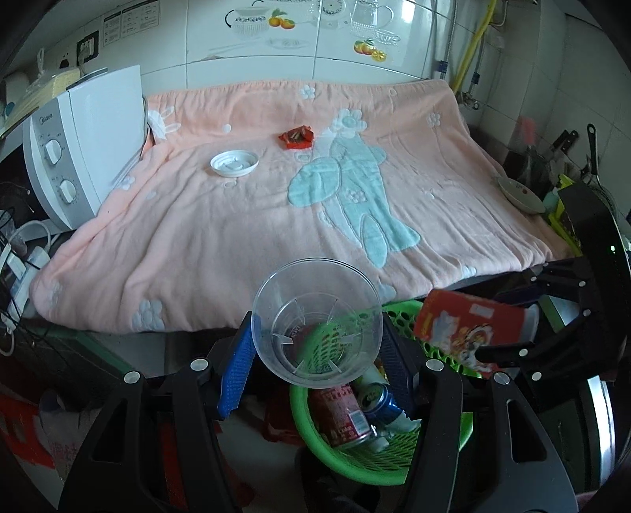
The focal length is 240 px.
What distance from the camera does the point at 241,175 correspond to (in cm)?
41.0

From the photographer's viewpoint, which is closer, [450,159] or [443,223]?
[443,223]

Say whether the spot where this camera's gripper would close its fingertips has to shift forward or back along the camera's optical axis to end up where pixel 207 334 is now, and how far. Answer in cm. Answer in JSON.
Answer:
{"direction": "forward", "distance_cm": 9.8}

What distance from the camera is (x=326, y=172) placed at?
0.453 metres

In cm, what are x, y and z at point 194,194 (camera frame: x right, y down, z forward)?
(-20.6, -10.1, 36.1)

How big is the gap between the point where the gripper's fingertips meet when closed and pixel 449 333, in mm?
136

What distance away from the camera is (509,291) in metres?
0.186

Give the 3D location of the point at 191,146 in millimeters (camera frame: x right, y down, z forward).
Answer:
(-310, -264, 495)

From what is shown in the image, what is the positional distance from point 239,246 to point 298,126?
0.421 m

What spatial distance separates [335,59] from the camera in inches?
18.78

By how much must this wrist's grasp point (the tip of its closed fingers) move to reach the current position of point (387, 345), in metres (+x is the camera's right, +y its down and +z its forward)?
(0.030, 0.004, -0.034)

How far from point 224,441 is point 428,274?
35.64 inches

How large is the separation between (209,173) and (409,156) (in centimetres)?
49.4

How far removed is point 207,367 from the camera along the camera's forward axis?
0.234 feet

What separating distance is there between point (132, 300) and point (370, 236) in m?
0.319

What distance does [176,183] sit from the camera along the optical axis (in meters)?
0.381

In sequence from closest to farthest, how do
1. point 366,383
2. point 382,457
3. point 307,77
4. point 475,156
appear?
point 382,457
point 366,383
point 307,77
point 475,156

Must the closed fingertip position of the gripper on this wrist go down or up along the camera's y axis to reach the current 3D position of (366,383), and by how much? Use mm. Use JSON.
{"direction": "down", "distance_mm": 186}

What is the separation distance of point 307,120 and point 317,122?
0.085 ft

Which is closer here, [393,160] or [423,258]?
[423,258]

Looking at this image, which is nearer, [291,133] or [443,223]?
[443,223]

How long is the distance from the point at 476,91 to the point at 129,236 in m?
1.029

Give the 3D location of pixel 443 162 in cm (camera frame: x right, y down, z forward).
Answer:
(35.6, -26.2, 58.7)

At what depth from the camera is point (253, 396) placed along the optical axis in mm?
801

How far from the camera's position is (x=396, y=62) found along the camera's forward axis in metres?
0.497

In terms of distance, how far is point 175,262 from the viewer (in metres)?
0.261

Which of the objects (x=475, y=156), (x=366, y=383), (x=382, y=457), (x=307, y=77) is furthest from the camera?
(x=475, y=156)
